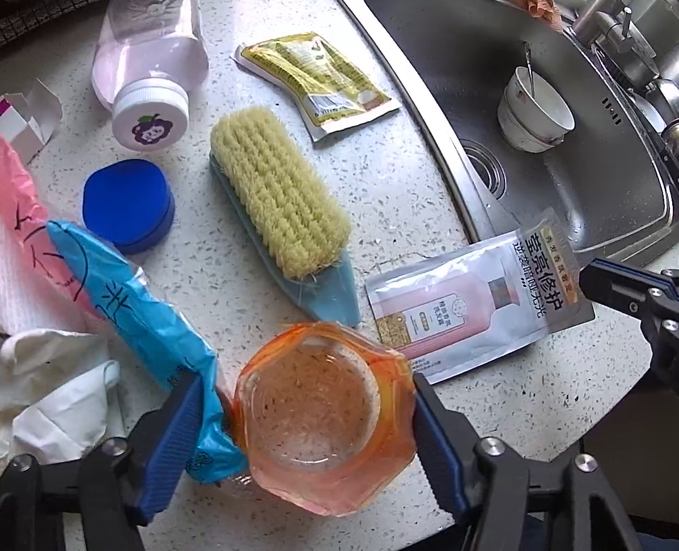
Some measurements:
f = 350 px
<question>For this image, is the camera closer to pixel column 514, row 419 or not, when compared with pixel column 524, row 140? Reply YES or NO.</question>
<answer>YES</answer>
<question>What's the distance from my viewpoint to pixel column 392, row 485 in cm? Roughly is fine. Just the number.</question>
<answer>14</answer>
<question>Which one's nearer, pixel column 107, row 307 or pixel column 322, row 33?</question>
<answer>pixel column 107, row 307</answer>
